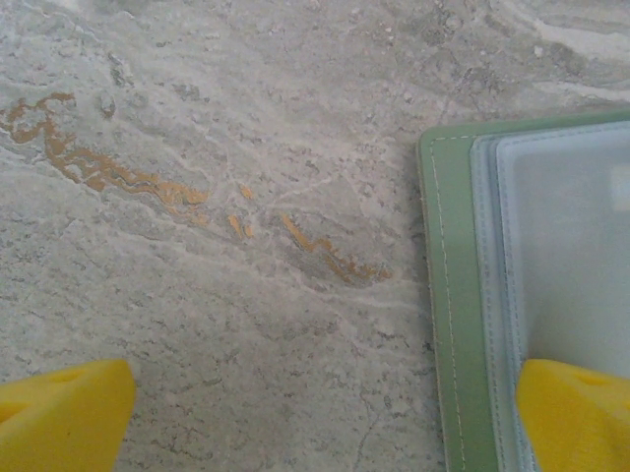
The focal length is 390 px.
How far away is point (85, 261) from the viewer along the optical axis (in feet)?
0.352

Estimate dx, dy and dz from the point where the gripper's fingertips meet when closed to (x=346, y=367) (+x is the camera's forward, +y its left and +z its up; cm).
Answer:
(1.0, -0.6, 0.0)

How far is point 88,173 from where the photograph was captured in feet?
0.355

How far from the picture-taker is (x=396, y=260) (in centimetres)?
10.4

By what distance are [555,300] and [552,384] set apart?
0.021 m

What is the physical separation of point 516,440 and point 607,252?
0.172 ft

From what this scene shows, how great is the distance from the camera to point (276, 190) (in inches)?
4.16

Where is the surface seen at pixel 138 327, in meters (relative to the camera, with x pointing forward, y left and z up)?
(0.106, 0.050, -0.025)

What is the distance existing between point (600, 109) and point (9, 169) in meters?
0.165

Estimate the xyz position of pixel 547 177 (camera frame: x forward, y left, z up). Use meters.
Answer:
(0.091, -0.054, 0.014)

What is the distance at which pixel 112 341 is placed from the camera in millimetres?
106

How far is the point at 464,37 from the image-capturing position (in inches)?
4.14

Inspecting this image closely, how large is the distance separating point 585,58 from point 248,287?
11.0 cm

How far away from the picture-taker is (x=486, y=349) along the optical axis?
94mm

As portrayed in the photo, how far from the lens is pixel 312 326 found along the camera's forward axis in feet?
0.340

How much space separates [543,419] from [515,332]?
0.064ft

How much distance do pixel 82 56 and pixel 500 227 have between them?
0.406 ft

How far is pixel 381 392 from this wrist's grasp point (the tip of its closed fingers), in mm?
19

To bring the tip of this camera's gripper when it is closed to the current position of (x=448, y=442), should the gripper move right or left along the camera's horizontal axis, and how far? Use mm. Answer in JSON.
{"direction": "right", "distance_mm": 33}

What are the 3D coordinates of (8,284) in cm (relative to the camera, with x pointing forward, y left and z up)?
(10.8, 8.8, -1.4)

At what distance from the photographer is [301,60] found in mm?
107

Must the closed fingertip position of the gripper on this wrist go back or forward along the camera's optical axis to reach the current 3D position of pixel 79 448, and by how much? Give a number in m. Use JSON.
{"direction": "back", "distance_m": 0.018}
